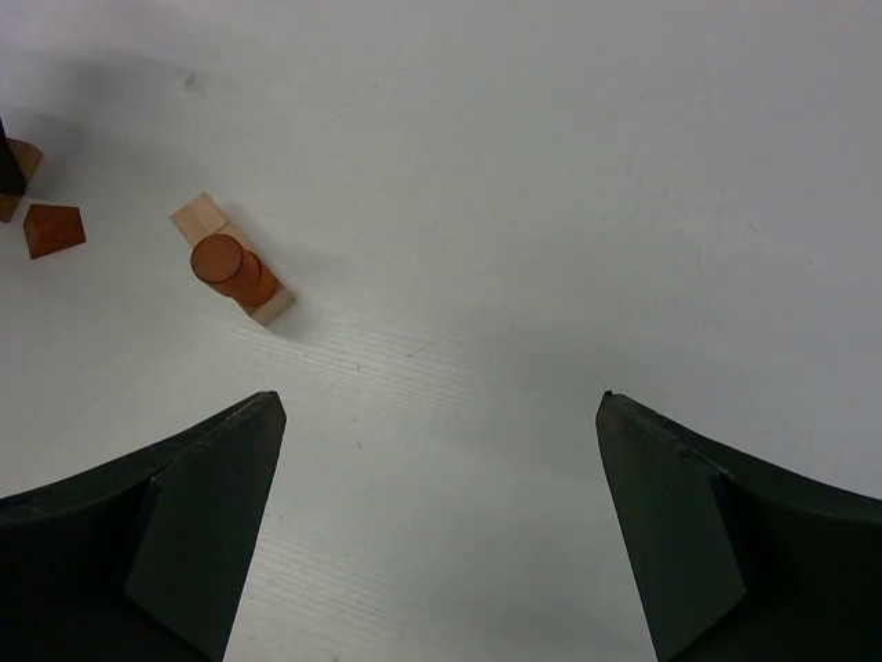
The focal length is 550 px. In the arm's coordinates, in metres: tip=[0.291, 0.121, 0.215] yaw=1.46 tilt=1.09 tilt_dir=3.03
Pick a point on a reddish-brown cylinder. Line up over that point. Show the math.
Reddish-brown cylinder: at (228, 268)
Going straight down, the gripper lands at: (437, 435)
Error right in the image: about -0.113 m
Error up in the image: about 0.085 m
Image right, in the arm's axes = (cos(yaw), sin(yaw)) = (cos(1.46), sin(1.46)) = (0.111, 0.994)
Image up, in the arm's axes = (-sin(yaw), cos(yaw)) = (-0.994, 0.111)
Move = error right * image right + error up * image up = -0.113 * (0.111, 0.994) + 0.085 * (-0.994, 0.111) = (-0.097, -0.103) m
Goal = tip + move = (0.291, 0.121) + (-0.097, -0.103) = (0.194, 0.018) m
Length of the move = sqrt((-0.097)^2 + (-0.103)^2) = 0.141 m
Lined up to begin with (within 0.02 m)? 0.141 >= 0.02, so no
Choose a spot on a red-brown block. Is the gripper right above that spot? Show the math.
Red-brown block: at (53, 228)
Going straight down, the gripper lands at: (437, 435)
Error right in the image: about -0.270 m
Error up in the image: about 0.141 m
Image right, in the arm's axes = (cos(yaw), sin(yaw)) = (cos(1.46), sin(1.46)) = (0.111, 0.994)
Image up, in the arm's axes = (-sin(yaw), cos(yaw)) = (-0.994, 0.111)
Move = error right * image right + error up * image up = -0.270 * (0.111, 0.994) + 0.141 * (-0.994, 0.111) = (-0.170, -0.253) m
Goal = tip + move = (0.291, 0.121) + (-0.170, -0.253) = (0.121, -0.132) m
Length of the move = sqrt((-0.170)^2 + (-0.253)^2) = 0.305 m
Lined up (within 0.02 m)? 0.305 >= 0.02, so no
